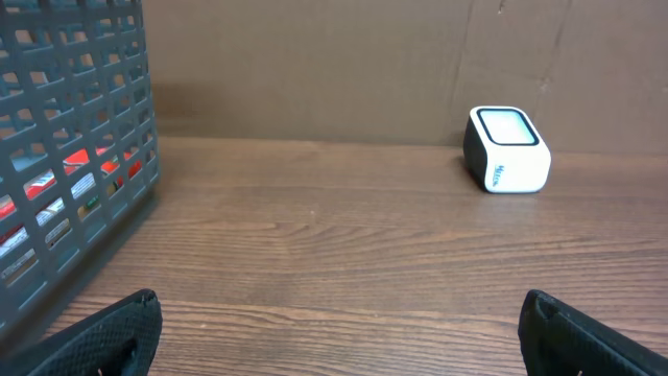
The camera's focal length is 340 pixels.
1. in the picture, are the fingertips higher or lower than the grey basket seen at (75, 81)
lower
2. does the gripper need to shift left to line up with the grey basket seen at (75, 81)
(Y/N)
Y
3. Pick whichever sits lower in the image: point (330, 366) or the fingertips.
point (330, 366)
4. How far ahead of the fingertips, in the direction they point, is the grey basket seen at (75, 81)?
19.6 centimetres
